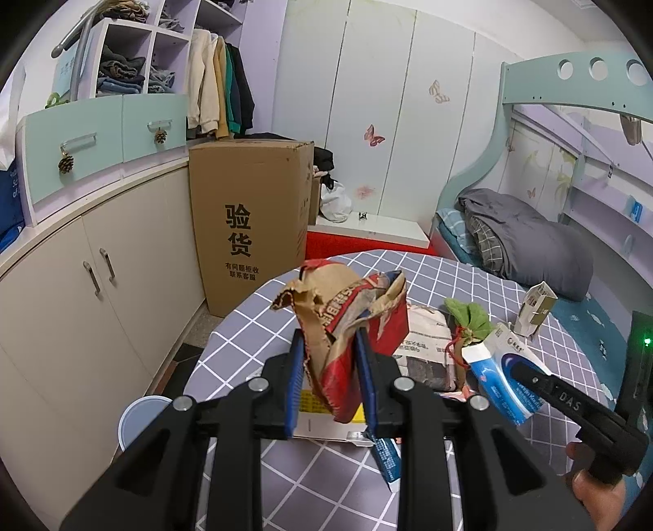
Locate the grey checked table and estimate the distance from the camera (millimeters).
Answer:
(265, 327), 261 millimeters

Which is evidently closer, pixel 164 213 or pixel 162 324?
pixel 164 213

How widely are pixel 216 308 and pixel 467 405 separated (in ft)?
4.158

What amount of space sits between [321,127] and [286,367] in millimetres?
1514

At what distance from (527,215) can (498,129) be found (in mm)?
584

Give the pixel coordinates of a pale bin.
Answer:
(139, 417)

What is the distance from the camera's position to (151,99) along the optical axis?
0.550 m

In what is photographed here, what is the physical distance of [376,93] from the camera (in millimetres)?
1165

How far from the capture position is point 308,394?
149 millimetres

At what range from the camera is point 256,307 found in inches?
11.19

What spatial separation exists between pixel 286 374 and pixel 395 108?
61.17 inches

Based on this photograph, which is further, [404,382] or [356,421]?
[356,421]

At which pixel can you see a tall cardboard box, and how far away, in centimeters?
[253, 213], 88.0 centimeters

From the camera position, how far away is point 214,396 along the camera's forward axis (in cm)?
18.2

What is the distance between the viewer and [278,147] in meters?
0.738

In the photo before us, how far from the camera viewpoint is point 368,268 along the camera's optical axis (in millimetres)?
385

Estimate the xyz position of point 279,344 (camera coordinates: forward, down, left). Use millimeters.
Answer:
(243, 72, 50)

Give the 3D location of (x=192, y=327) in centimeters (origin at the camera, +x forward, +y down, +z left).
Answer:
(107.5, 26.5, 66.4)

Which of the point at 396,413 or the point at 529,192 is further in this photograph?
the point at 529,192

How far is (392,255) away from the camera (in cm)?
43.2
